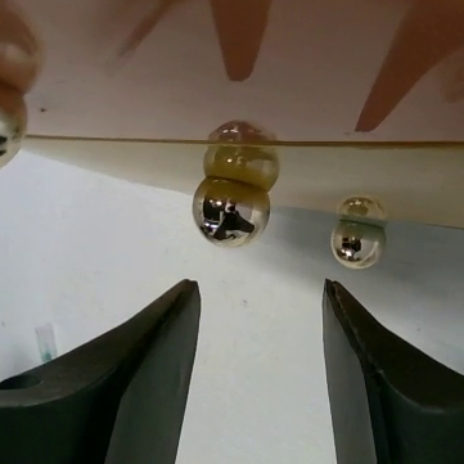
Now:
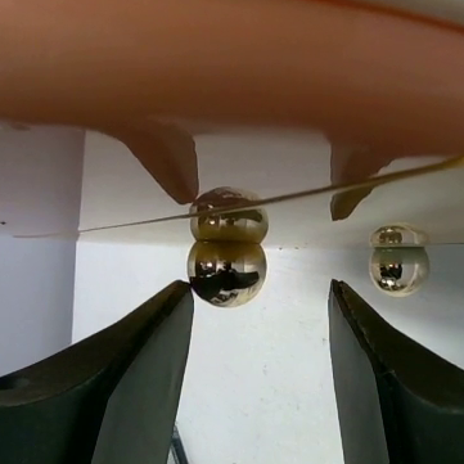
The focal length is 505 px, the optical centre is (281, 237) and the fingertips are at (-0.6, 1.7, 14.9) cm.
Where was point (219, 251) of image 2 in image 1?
[230, 191]
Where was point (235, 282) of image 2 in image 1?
[236, 224]
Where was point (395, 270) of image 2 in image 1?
[356, 243]
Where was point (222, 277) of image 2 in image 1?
[226, 217]
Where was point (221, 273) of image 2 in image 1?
[227, 213]
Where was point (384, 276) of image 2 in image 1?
[345, 247]
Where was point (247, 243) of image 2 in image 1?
[258, 189]
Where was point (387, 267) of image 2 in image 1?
[350, 240]
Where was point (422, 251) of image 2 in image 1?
[382, 230]
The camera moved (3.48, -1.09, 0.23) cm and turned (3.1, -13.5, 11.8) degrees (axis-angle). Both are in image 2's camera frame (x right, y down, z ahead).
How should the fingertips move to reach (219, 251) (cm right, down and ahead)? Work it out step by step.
Same point in image 1: (230, 191)
Lens distortion: small
Corrected for the turn = (230, 191) rotated by (-3.1, 13.5, -11.8) degrees = (343, 217)
Disparity in x = 343 - 219 = 124 px
Pixels from centre = 343 - 281 = 62 px
Depth = (focal length * move right - pixels from centre * move ahead) / disparity = (505 * 3.48 - 62 * 0.23) / 124 = (1757.4 - 14.26) / 124 = 1743.14 / 124 = 14.1 cm
Right of the camera = (x - centre x) * depth / focal length = (219 - 281) * 14.1 / 505 = -1.7 cm
Down from the camera = (y - centre y) * depth / focal length = (251 - 237) * 14.1 / 505 = 0.4 cm
Offset = (right, down, depth) - fingertips = (-1.7, 0.4, 14.1) - (-0.6, 1.7, 14.9) = (-1.1, -1.3, -0.8) cm
Would closing now pinch that exact spot? maybe
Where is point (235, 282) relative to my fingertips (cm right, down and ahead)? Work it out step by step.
Same point in image 1: (236, 224)
Lens distortion: small
Corrected for the turn = (236, 224) rotated by (-3.1, 13.5, -11.8) degrees = (356, 248)
Disparity in x = 356 - 235 = 121 px
Pixels from centre = 356 - 281 = 75 px
Depth = (focal length * move right - pixels from centre * move ahead) / disparity = (505 * 3.48 - 75 * 0.23) / 121 = (1757.4 - 17.25) / 121 = 1740.15 / 121 = 14.4 cm
Right of the camera = (x - centre x) * depth / focal length = (235 - 281) * 14.4 / 505 = -1.3 cm
Down from the camera = (y - centre y) * depth / focal length = (282 - 237) * 14.4 / 505 = 1.3 cm
Offset = (right, down, depth) - fingertips = (-1.3, 1.3, 14.4) - (-0.6, 1.7, 14.9) = (-0.7, -0.4, -0.5) cm
Would closing now pinch that exact spot? yes
